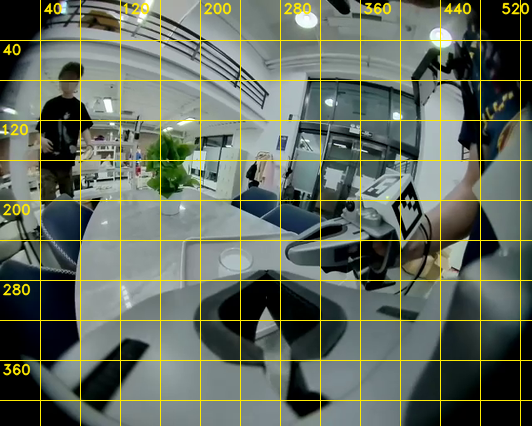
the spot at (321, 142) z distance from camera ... 3.2 meters
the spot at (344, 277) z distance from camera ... 0.3 meters
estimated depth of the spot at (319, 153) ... 3.3 meters
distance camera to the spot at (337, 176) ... 3.2 meters
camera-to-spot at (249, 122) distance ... 3.4 meters
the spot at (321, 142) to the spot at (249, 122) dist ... 2.2 meters
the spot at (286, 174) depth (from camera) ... 3.2 meters
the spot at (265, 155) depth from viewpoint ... 3.4 meters
